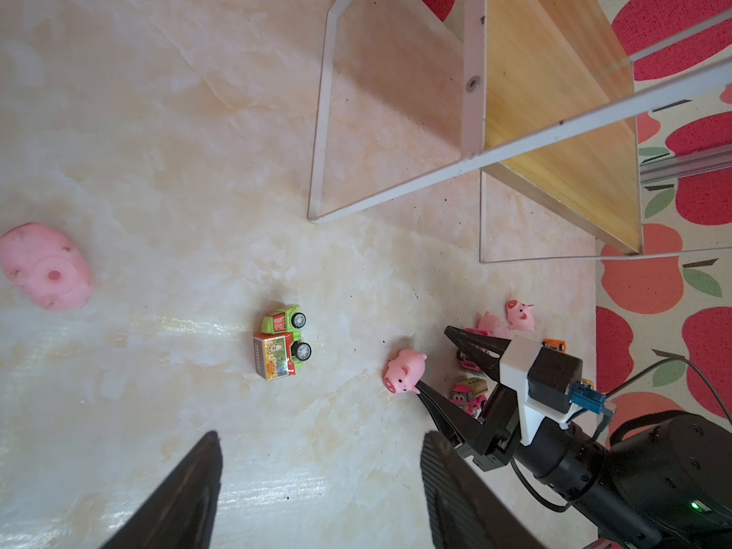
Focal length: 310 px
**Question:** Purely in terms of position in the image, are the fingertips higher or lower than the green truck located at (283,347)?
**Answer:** lower

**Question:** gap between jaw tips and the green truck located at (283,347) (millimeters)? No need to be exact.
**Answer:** 139 mm

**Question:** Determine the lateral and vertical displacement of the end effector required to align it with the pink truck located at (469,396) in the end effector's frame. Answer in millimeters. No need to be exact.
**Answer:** 169 mm right; 198 mm down

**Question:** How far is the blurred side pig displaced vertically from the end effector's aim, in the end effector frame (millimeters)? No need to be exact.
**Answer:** 16 mm up

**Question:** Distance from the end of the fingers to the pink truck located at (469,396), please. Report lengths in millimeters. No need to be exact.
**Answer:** 326 mm

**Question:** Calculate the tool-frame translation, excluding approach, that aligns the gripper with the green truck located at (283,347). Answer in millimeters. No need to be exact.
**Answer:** 30 mm left; 65 mm down

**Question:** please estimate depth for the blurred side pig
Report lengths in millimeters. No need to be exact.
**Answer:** 160 mm

